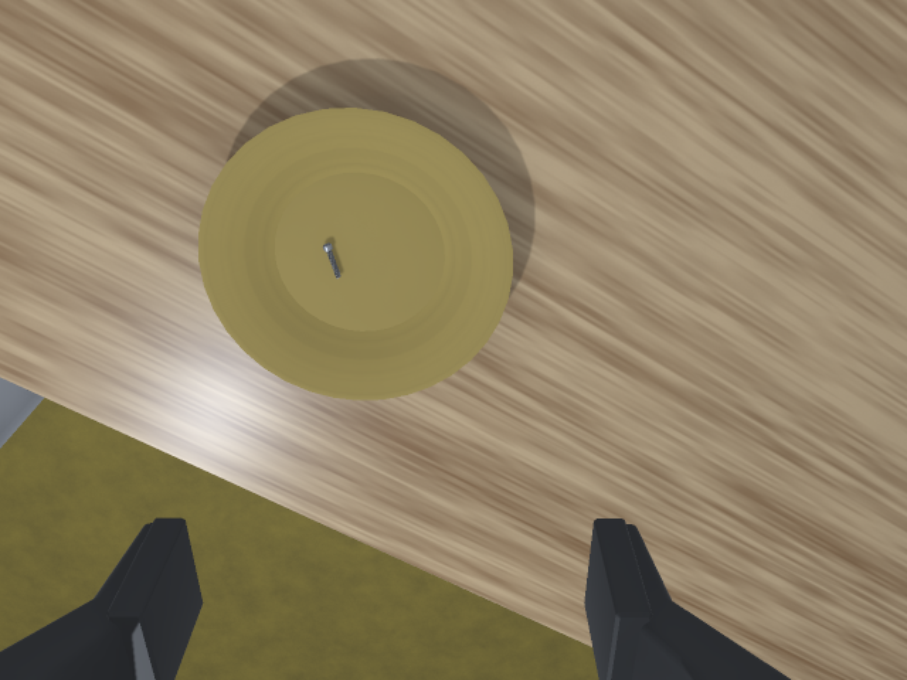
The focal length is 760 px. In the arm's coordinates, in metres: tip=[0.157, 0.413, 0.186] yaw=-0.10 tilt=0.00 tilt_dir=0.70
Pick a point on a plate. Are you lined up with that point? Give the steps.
Plate: at (386, 251)
Spot straight below the gripper: (430, 152)
Offset right in the image ≈ -0.025 m
Offset up in the image ≈ -0.055 m
Image right, in the arm's axes = (cos(yaw), sin(yaw)) = (cos(-0.10), sin(-0.10)) = (0.995, -0.100)
Image up, in the arm's axes = (-sin(yaw), cos(yaw)) = (0.100, 0.995)
Move = offset right × image right + offset up × image up = -0.025 × (0.995, -0.100) + (-0.055) × (0.100, 0.995) = (-0.030, -0.052) m
New position = tip + move = (0.157, 0.413) + (-0.030, -0.052) = (0.127, 0.361) m
Distance to move = √((-0.030)² + (-0.052)²) = 0.060 m
Lined up (within 0.02 m)? 0.060 ≥ 0.02, so no
